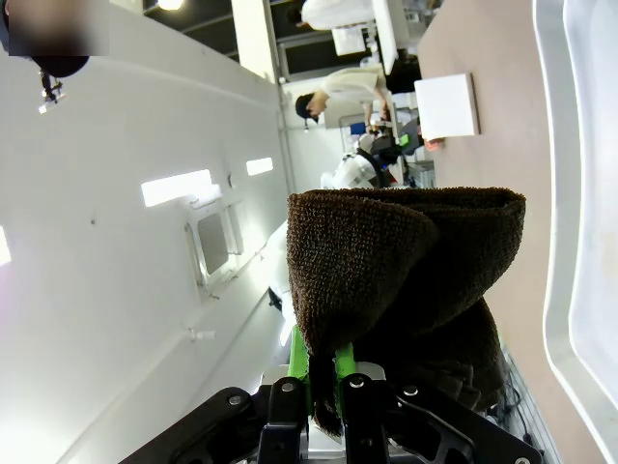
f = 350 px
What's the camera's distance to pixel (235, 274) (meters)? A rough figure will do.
3.74 m
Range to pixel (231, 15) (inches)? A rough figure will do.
212 in
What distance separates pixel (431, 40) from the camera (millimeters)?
725 mm
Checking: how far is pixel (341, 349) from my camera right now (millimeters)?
118 mm
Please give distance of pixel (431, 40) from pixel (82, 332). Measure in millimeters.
2055 mm
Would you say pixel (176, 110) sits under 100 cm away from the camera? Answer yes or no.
No
